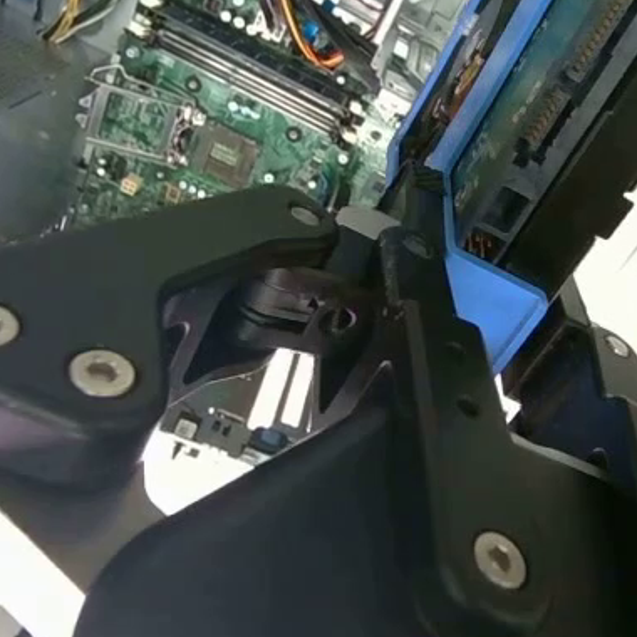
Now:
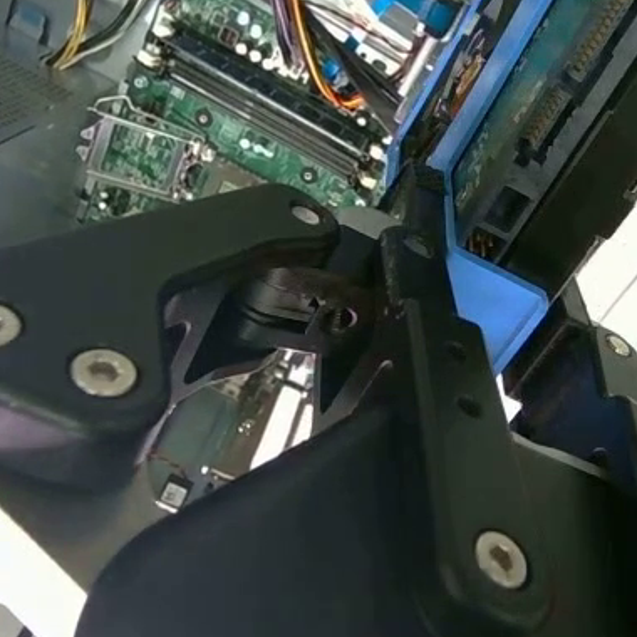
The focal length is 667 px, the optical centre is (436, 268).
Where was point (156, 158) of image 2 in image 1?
[150, 125]
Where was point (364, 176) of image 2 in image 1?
[345, 132]
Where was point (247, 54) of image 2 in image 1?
[231, 21]
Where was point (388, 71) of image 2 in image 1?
[362, 30]
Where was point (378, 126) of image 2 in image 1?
[356, 84]
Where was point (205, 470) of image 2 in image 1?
[211, 410]
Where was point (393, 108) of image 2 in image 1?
[367, 61]
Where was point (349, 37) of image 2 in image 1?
[325, 0]
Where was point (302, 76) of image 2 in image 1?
[284, 39]
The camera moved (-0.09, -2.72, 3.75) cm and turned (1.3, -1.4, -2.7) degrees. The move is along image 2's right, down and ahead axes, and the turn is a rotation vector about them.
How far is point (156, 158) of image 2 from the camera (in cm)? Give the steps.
In image 1: (150, 125)
Lens distortion: small
Without the rotation = (150, 125) rotated by (-1.3, 1.4, 2.7) degrees = (177, 129)
Shift in y = 129 − 158 = -29 px
Pixels from centre = 129 − 268 = -139 px
Depth = (focal length × move down − pixels from centre × move ahead) / shift = (667 × (-2.72) − (-139) × 3.75) / (-29) = (-1814.24 − (-521.25)) / (-29) = -1292.99 / (-29) = 44.6 cm
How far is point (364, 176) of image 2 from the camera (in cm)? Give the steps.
In image 1: (345, 132)
Lens distortion: small
Without the rotation = (345, 132) rotated by (-1.3, 1.4, 2.7) degrees = (368, 144)
Shift in y = 144 − 176 = -32 px
Pixels from centre = 144 − 268 = -124 px
Depth = (focal length × move down − pixels from centre × move ahead) / shift = (667 × (-2.72) − (-124) × 3.75) / (-32) = (-1814.24 − (-465)) / (-32) = -1349.24 / (-32) = 42.2 cm
